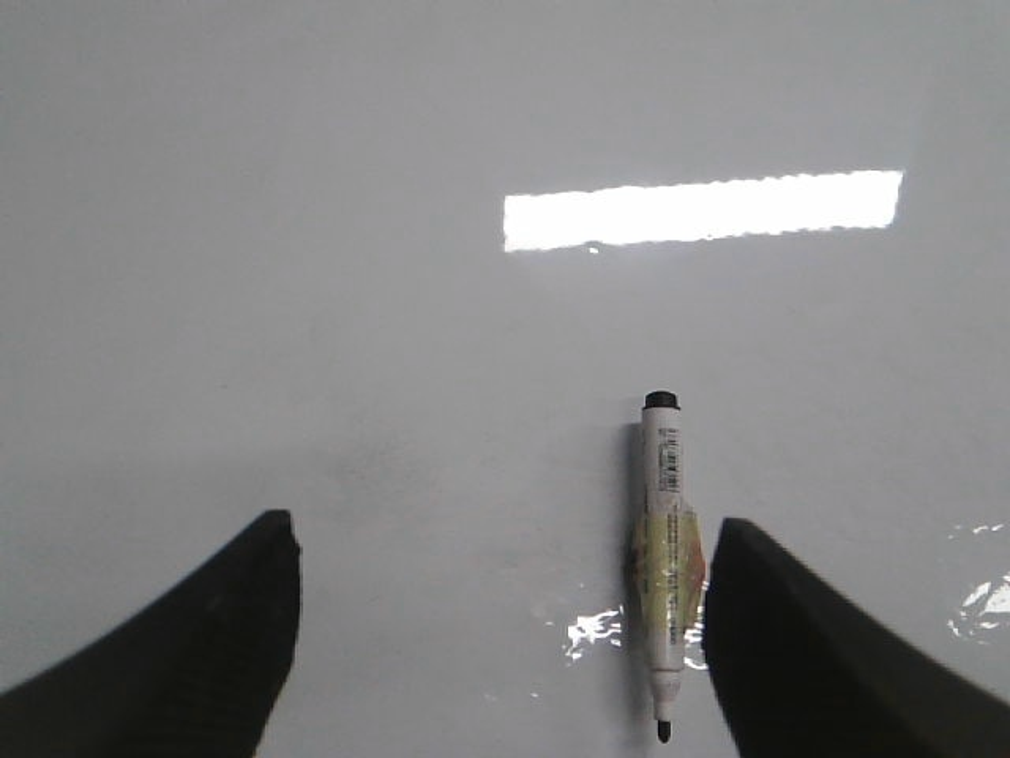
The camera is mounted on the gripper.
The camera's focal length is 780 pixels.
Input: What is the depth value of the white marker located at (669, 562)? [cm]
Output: 30.0 centimeters
